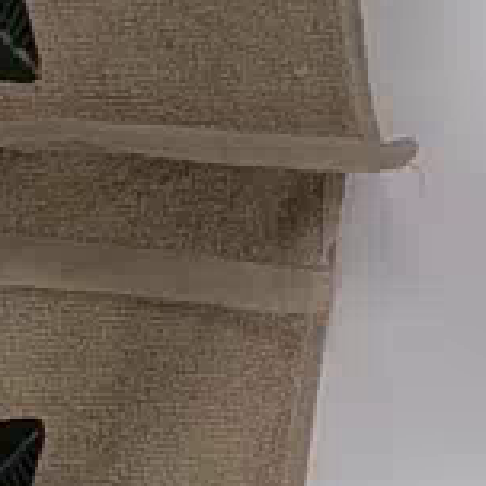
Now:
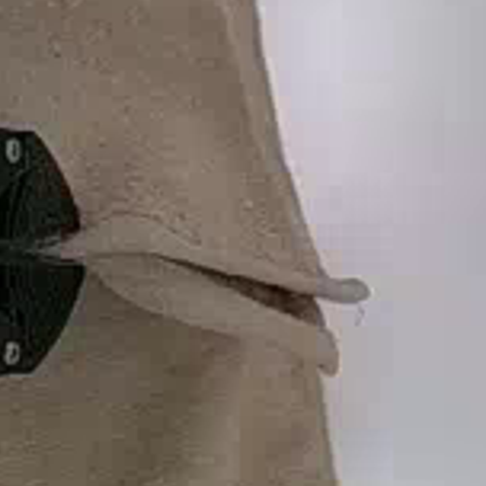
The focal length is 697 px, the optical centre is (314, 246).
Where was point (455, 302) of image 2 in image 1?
out of view
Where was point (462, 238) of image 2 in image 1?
out of view
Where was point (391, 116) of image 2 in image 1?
out of view
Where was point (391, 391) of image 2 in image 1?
out of view
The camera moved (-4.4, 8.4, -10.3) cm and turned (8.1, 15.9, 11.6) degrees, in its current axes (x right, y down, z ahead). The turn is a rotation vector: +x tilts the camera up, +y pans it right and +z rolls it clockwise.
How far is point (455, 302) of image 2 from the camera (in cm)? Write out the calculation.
Match in image 1: out of view, so can't triangulate
Estimated depth ≈ 39.8 cm
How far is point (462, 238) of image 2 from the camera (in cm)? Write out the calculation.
Match in image 1: out of view, so can't triangulate
Estimated depth ≈ 41.6 cm
